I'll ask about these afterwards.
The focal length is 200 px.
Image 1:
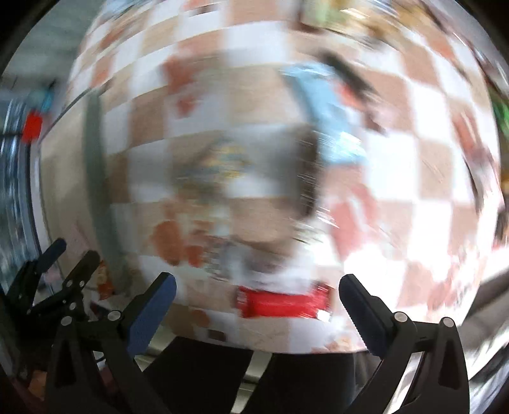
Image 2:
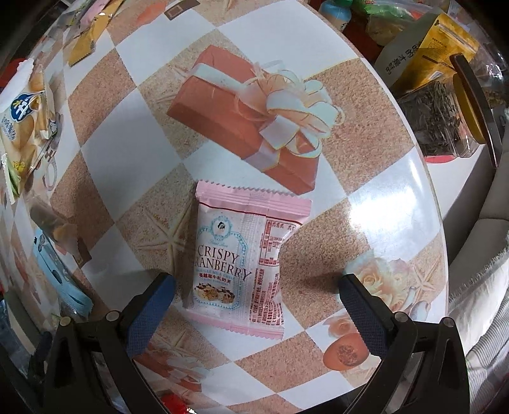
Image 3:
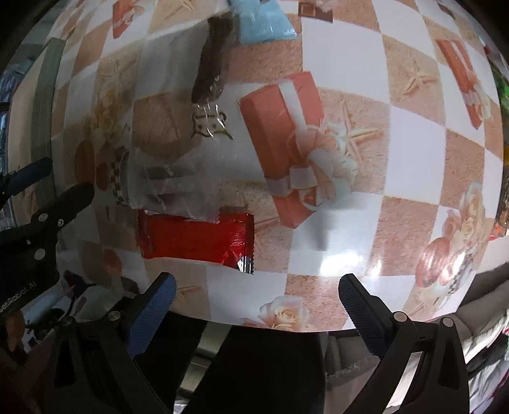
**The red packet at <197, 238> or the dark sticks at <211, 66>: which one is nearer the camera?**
dark sticks

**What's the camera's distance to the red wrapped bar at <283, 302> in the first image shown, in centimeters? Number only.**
21.7

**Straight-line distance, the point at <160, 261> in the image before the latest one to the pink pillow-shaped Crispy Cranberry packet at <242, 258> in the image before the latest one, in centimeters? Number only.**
5.1

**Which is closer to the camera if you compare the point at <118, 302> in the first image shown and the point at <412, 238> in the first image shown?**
point at <412, 238> in the first image shown

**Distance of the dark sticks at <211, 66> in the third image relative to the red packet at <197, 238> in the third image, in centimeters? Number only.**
12.5

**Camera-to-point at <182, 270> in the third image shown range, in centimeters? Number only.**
15.7

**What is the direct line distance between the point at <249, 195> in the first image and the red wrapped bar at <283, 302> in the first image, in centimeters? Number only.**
13.1

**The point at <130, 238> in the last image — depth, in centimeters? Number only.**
15.7

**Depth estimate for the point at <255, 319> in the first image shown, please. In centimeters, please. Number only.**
23.2

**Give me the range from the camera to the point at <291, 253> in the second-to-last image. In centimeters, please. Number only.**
10.2

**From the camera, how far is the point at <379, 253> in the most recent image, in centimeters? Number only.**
12.8

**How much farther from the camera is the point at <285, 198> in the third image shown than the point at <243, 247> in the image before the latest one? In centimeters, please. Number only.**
3.4

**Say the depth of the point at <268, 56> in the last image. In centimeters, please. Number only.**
9.7

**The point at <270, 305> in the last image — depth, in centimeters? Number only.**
15.5

